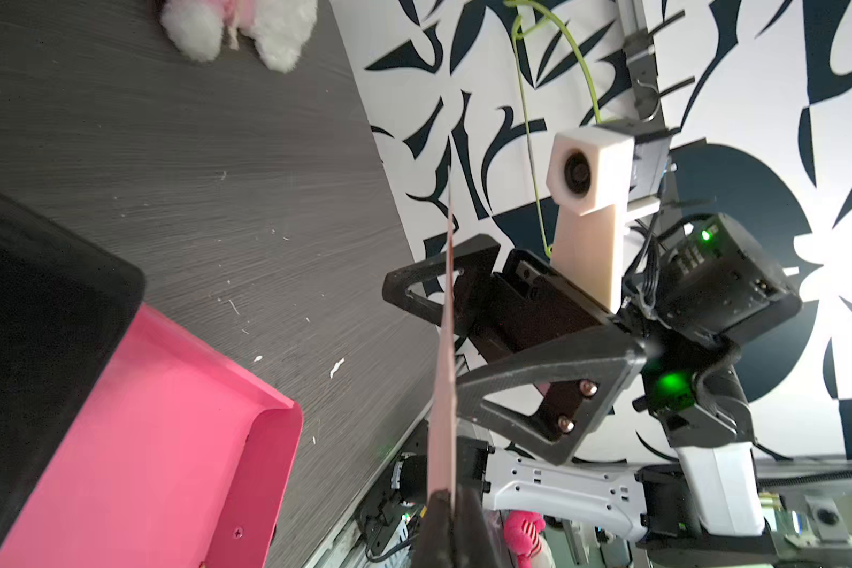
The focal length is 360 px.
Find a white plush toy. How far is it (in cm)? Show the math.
Position in the image: (278, 23)
Edges: (168, 36), (309, 36)
Span in the image = 309 - 168 = 141 px
Real span: about 15.8 cm
Depth = focal length * real span / span in the image = 360 * 15.8 / 141 = 40.3 cm
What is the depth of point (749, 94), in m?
0.50
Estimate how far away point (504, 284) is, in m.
0.22
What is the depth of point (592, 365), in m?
0.15
